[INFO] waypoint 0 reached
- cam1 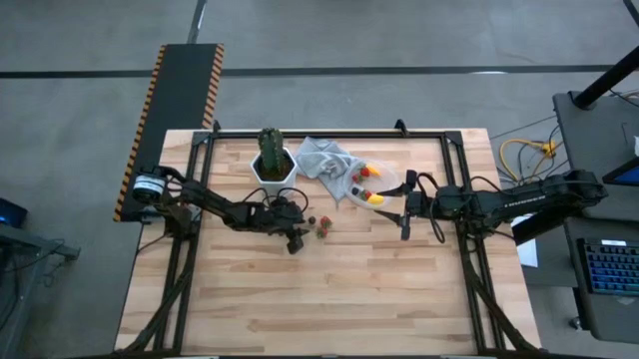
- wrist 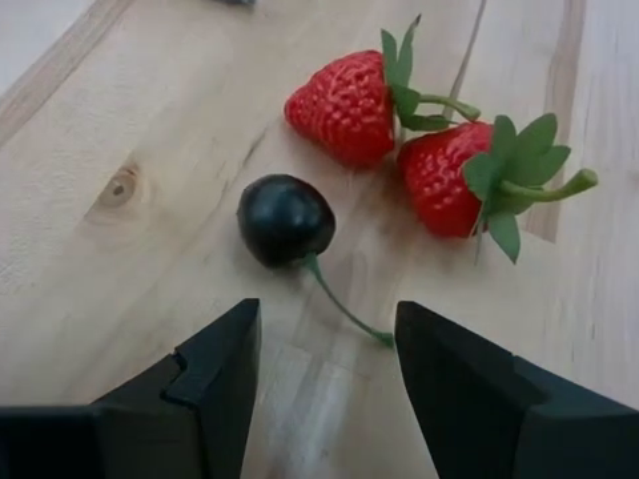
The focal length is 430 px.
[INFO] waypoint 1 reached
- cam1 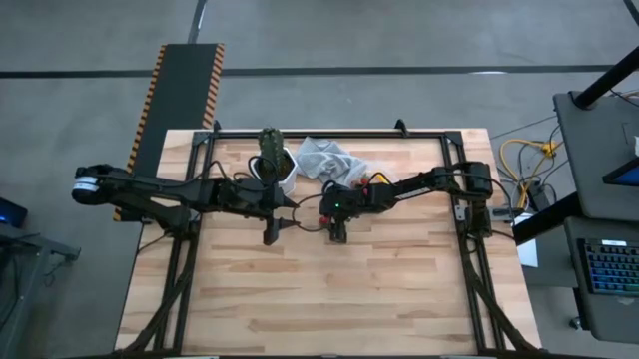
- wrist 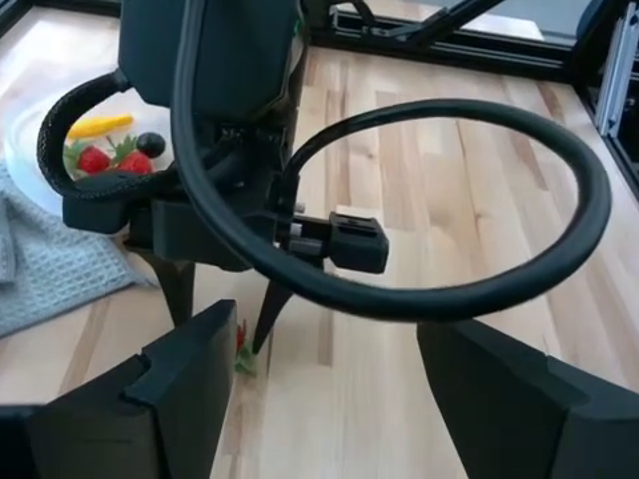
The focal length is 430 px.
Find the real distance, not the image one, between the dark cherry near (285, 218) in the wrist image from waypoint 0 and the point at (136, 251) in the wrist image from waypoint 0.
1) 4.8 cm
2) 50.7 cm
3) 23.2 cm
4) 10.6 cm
1

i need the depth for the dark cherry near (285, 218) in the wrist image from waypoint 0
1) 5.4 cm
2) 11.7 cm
2

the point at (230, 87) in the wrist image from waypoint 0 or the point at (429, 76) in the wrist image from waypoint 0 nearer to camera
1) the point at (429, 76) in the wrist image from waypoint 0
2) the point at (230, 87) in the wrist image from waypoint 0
2

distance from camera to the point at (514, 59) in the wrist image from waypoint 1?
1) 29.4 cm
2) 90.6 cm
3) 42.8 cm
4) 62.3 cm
4

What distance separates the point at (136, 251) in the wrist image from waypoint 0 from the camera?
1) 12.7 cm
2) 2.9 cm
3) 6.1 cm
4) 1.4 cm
1

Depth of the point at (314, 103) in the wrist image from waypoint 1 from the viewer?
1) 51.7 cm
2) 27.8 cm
1

